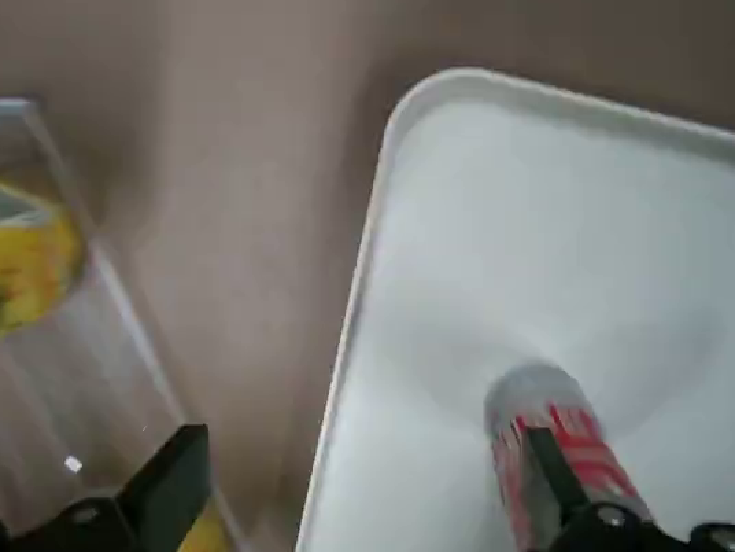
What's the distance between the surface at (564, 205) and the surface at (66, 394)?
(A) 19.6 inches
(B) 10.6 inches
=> B
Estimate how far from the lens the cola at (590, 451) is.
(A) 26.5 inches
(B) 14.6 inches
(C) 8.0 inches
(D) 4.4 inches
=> C
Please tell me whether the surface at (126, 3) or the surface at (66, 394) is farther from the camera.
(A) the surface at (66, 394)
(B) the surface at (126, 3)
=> A
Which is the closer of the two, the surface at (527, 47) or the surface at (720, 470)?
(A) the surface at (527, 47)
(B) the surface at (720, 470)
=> A
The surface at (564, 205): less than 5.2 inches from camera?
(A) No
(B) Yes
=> A
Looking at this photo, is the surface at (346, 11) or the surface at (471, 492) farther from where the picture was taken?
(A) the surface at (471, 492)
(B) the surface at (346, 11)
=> A
